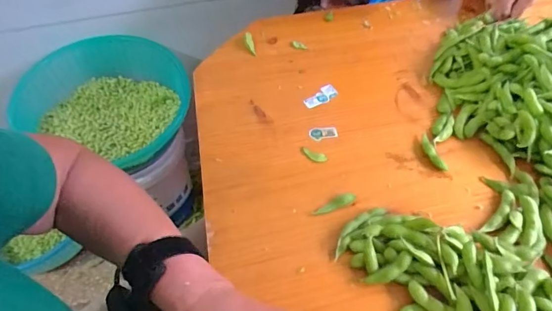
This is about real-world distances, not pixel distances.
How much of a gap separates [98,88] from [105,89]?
17 millimetres

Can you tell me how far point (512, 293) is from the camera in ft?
1.064

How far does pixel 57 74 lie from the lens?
1117 mm

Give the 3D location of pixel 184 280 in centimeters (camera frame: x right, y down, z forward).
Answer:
(-6.6, 9.0, 27.8)

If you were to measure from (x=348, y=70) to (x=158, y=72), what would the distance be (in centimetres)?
68.3

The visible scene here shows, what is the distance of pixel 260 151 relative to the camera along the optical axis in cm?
48.1

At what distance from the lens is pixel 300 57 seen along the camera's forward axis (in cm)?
58.4

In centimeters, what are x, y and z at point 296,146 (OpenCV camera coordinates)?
(2.5, -1.1, 47.7)

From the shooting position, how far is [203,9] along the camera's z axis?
1.109 m

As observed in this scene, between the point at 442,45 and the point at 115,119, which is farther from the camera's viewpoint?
the point at 115,119

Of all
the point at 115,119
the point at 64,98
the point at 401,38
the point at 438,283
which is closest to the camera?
the point at 438,283

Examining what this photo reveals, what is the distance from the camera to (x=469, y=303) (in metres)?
0.328

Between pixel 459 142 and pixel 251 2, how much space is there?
772 millimetres

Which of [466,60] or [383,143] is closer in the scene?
[383,143]

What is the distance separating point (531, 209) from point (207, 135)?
0.369 m

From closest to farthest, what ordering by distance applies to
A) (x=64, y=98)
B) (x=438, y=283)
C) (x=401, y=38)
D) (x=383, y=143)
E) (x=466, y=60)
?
1. (x=438, y=283)
2. (x=383, y=143)
3. (x=466, y=60)
4. (x=401, y=38)
5. (x=64, y=98)

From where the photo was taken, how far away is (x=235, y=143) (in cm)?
49.1

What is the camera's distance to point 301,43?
1.974 feet

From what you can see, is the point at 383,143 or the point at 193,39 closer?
the point at 383,143

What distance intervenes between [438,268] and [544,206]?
14.8 centimetres

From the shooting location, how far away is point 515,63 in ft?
1.605

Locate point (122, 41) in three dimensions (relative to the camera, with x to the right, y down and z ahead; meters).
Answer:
(-0.422, -0.312, 1.063)

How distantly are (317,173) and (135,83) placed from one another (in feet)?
2.787
